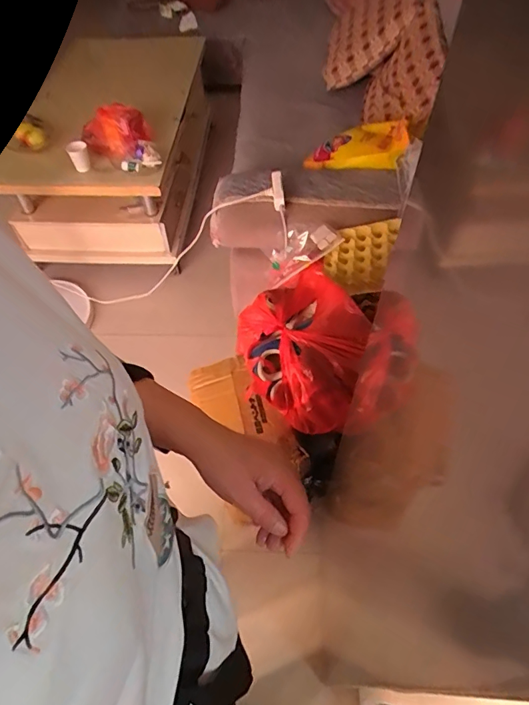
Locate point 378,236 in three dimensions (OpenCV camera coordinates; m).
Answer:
(0.307, -0.311, 1.228)

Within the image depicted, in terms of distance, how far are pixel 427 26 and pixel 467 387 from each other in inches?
43.78

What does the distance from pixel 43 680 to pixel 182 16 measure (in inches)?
105.24

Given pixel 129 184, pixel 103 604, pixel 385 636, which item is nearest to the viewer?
pixel 103 604

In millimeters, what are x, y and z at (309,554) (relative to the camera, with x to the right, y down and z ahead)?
(128, 574, 1296)

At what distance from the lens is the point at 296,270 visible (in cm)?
131.2

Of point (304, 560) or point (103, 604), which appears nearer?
point (103, 604)

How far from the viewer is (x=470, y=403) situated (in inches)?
54.36

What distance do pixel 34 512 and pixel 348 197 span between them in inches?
50.59

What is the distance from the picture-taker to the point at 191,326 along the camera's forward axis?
1832 millimetres

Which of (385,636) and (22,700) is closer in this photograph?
(22,700)

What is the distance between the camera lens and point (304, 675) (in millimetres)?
1114

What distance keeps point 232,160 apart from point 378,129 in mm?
563

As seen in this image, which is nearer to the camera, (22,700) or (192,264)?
(22,700)

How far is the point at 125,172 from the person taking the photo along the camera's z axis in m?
1.57

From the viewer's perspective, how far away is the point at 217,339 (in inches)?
70.46

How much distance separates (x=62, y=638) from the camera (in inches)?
6.58

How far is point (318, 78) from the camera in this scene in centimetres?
189.1

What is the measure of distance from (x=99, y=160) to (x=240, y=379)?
39.96 inches

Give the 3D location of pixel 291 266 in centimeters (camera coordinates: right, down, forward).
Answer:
(7.8, -24.8, 131.2)

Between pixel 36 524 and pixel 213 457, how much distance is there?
0.22 m

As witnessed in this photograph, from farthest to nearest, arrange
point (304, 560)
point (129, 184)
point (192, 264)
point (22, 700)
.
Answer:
point (192, 264), point (129, 184), point (304, 560), point (22, 700)

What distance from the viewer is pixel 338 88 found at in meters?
1.77
